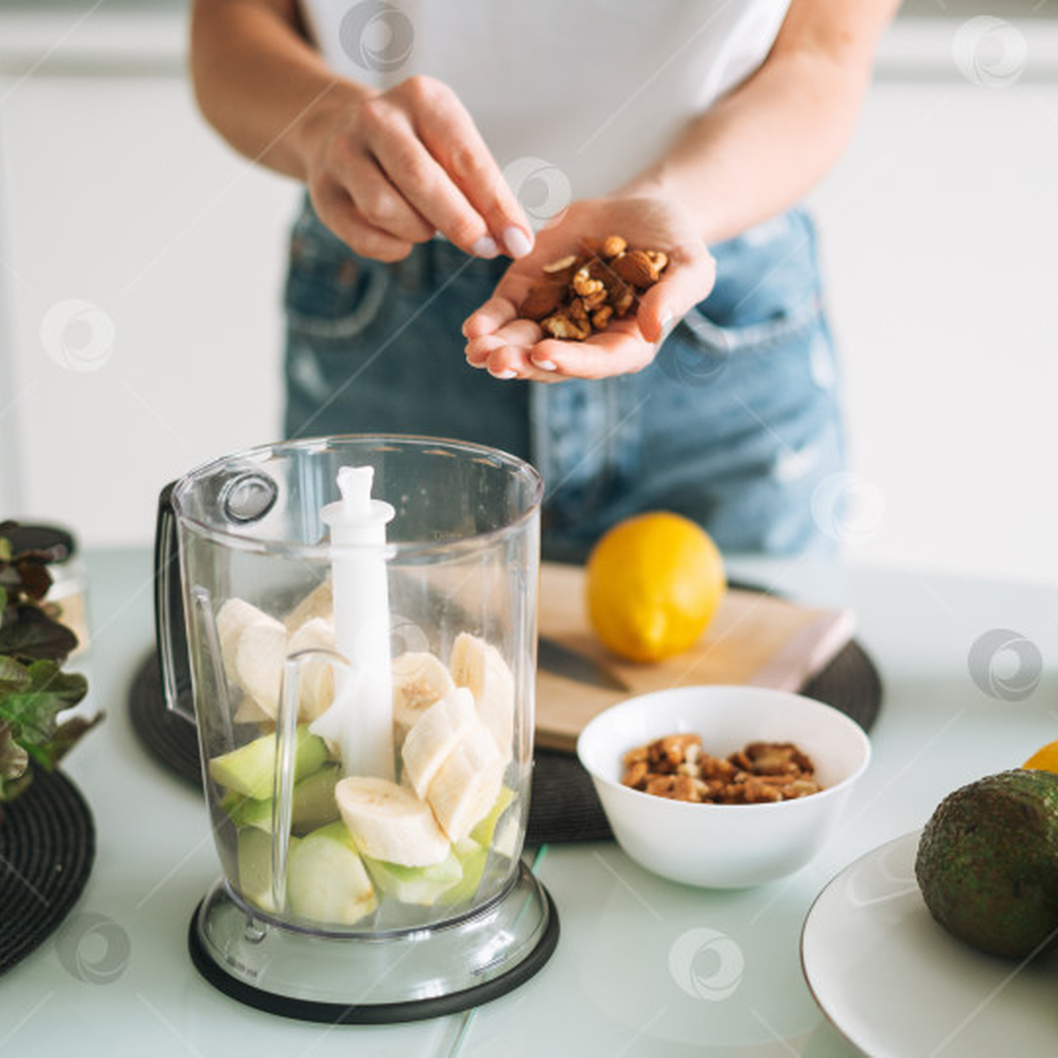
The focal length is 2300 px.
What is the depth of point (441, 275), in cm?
139.9
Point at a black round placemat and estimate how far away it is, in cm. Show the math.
Location: (553, 770)
Edges: (147, 747), (870, 729)
Span in the image = sqrt((870 - 147)^2 + (747 - 729)^2) = 723 px
Real span ≈ 34.4 cm
Depth = focal length * real span / span in the image = 2300 * 34.4 / 723 = 109.4 cm
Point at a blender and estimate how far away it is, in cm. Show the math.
Location: (359, 720)
Edges: (339, 437), (383, 1021)
Span in the image = sqrt((383 - 339)^2 + (1021 - 437)^2) = 586 px
Real span ≈ 22.9 cm
Depth = focal length * real span / span in the image = 2300 * 22.9 / 586 = 89.9 cm
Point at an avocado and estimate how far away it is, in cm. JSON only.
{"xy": [1009, 859], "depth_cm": 85.3}
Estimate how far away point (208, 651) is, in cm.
91.7
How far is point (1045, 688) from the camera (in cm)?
116.1
